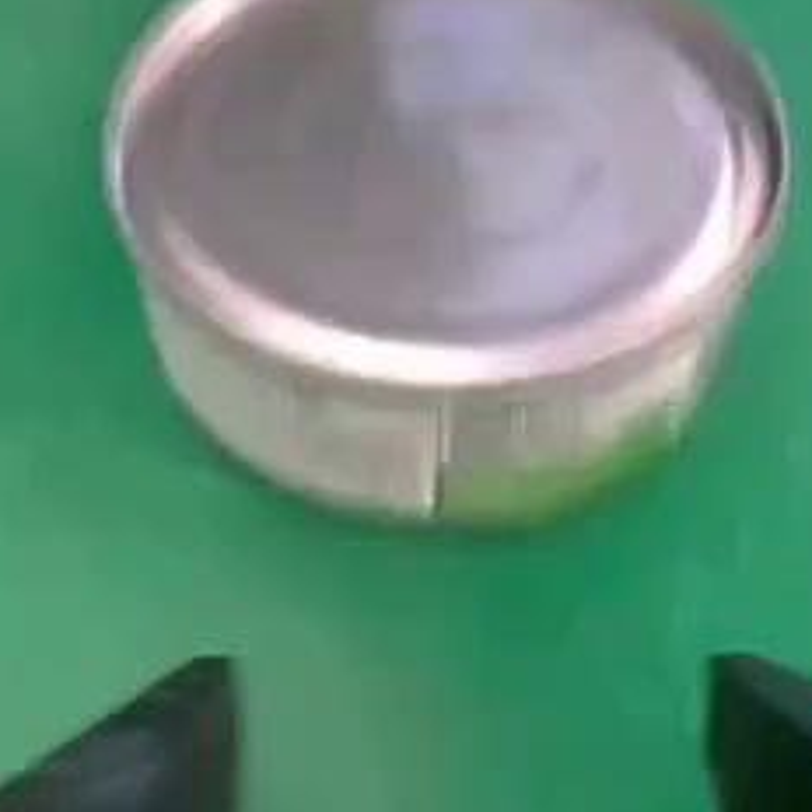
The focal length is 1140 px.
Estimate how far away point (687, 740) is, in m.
0.141
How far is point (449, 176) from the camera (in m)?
0.138
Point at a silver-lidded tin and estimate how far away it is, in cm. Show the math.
Position in the image: (449, 138)
Edge pixels: (120, 218), (775, 218)
Size in pixels = 775 - 120 = 655 px
Actual size: about 7.8 cm
Depth = focal length * actual size / size in pixels = 1140 * 7.8 / 655 = 13.6 cm
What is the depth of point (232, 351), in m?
0.130
